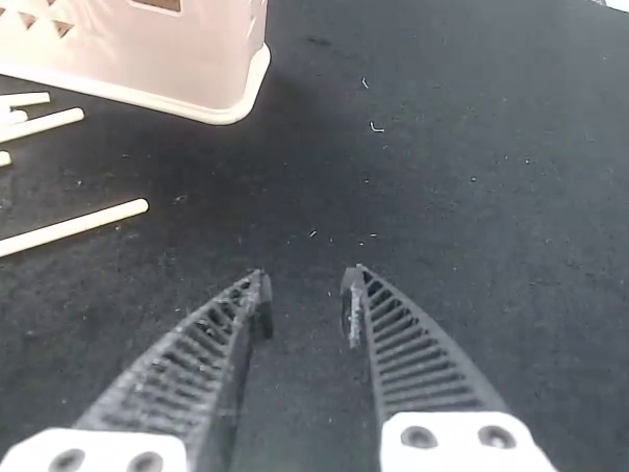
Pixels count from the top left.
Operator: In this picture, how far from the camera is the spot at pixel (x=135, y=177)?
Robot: About 0.208 metres.
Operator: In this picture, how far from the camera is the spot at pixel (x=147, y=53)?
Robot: About 0.207 metres.
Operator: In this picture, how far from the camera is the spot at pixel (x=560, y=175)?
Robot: About 0.241 metres.
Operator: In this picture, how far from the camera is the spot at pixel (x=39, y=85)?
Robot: About 0.228 metres.
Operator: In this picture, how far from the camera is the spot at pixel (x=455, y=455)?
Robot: About 0.075 metres.
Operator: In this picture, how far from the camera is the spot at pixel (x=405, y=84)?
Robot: About 0.263 metres.
